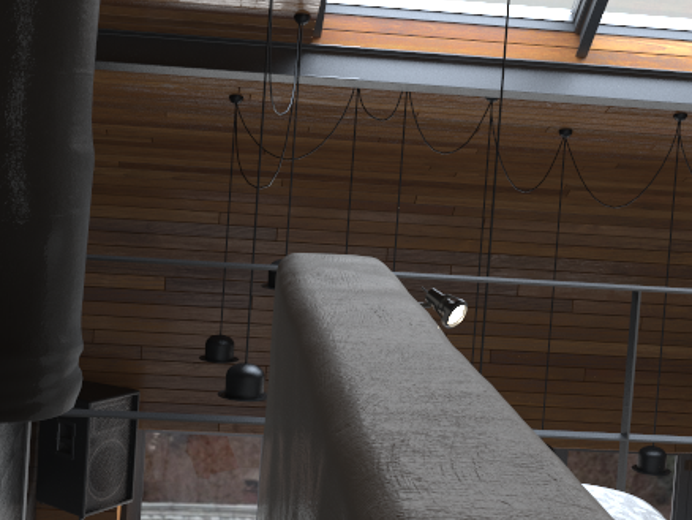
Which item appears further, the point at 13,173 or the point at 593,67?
the point at 593,67

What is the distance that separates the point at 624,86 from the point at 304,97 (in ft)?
5.42

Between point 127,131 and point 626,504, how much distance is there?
579 cm

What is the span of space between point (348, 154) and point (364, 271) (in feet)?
17.7

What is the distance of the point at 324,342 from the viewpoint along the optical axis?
204 centimetres

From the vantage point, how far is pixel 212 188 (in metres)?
8.63

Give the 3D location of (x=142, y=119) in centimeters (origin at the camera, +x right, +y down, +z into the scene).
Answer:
(-111, -77, 766)

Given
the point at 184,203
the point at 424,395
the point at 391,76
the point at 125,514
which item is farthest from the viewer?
the point at 125,514

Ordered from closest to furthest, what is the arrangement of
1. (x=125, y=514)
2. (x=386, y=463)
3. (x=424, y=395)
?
1. (x=386, y=463)
2. (x=424, y=395)
3. (x=125, y=514)

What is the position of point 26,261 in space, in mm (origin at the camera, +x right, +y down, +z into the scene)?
(-701, 2, 3087)

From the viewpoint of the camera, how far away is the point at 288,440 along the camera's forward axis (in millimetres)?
2234

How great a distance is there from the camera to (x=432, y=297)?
2.89 metres

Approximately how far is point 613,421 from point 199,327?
9.08 feet

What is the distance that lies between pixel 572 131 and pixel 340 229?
1.86 m

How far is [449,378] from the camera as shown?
182 centimetres

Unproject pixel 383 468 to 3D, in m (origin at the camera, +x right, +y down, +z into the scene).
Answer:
(0.04, 0.20, 1.37)

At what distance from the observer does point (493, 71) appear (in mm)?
6687

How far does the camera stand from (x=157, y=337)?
8900 millimetres

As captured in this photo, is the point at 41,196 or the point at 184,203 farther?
the point at 184,203

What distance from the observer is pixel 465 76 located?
6.66m

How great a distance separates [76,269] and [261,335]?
18.8 ft

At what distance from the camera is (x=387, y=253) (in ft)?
29.4

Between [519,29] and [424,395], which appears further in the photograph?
[519,29]
